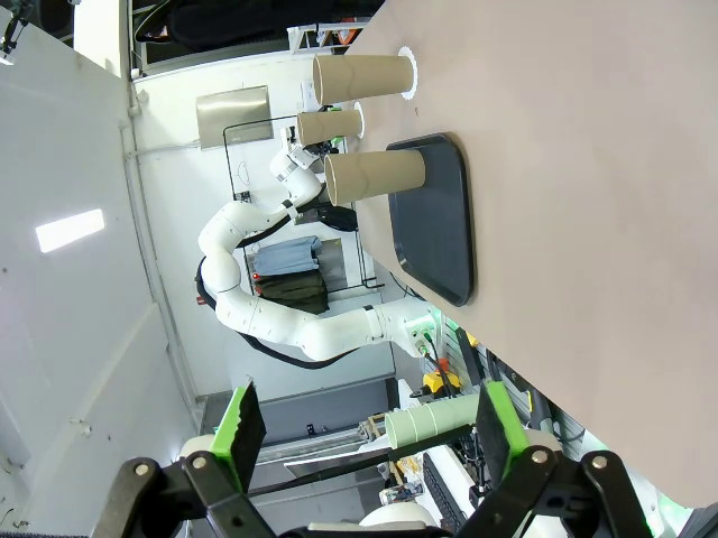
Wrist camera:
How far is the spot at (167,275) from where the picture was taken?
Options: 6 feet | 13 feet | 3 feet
13 feet
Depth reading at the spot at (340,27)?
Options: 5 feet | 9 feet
9 feet
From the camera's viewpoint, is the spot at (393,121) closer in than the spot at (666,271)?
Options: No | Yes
No
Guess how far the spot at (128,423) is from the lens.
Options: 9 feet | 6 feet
9 feet
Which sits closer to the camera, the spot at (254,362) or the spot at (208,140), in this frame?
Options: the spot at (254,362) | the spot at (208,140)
the spot at (208,140)
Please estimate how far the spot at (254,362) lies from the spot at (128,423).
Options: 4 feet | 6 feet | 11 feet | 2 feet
6 feet
